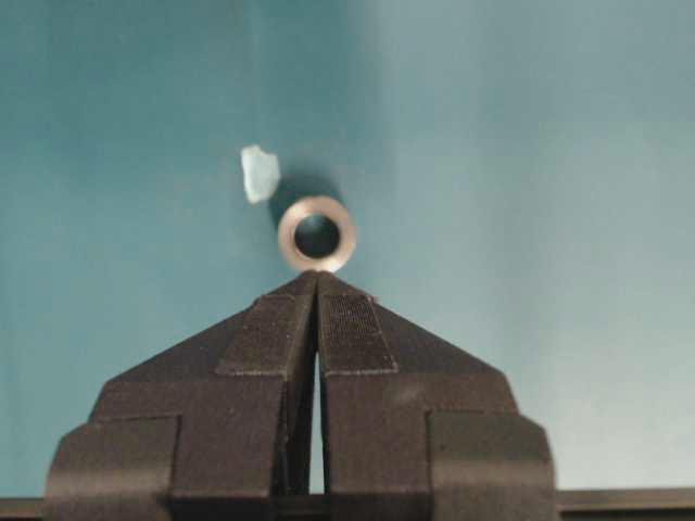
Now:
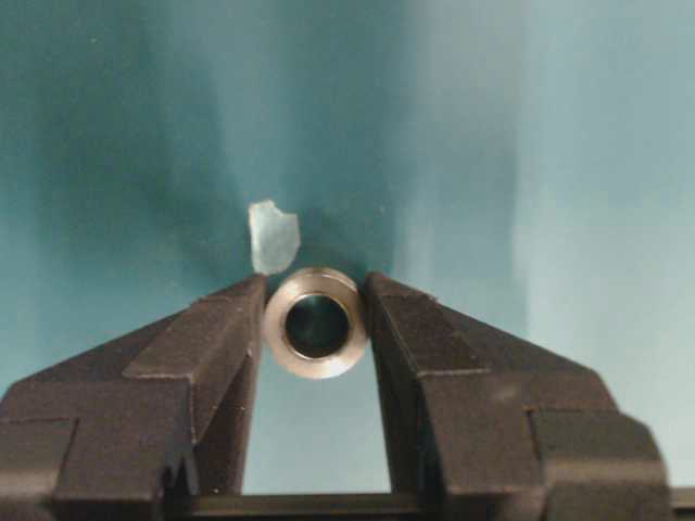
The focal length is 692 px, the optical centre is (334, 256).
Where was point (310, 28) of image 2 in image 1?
[285, 27]
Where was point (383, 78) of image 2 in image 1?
[339, 59]
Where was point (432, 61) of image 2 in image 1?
[372, 45]
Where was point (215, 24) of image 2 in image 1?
[220, 28]
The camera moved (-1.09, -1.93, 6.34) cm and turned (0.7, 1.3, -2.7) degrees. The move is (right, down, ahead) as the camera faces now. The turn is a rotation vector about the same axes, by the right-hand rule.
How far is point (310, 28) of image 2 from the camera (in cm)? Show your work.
Match in image 1: (285, 27)
Lens distortion: small
With the camera's turn undone = (285, 27) rotated by (-0.7, -1.3, 2.7) degrees = (280, 34)
Shift in x = 280 - 310 = -30 px
Pixels from centre = 280 - 334 = -54 px
Depth = (focal length × move right - pixels from centre × move ahead) / shift = (692 × (-1.09) - (-54) × 6.34) / (-30) = (-754.28 - (-342.36)) / (-30) = -411.92 / (-30) = 13.7 cm
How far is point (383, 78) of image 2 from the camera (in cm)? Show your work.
Match in image 1: (339, 59)
Lens distortion: small
With the camera's turn undone = (339, 59) rotated by (-0.7, -1.3, 2.7) degrees = (332, 68)
Shift in x = 332 - 383 = -51 px
Pixels from centre = 332 - 334 = -2 px
Depth = (focal length × move right - pixels from centre × move ahead) / shift = (692 × (-1.09) - (-2) × 6.34) / (-51) = (-754.28 - (-12.68)) / (-51) = -741.6 / (-51) = 14.5 cm
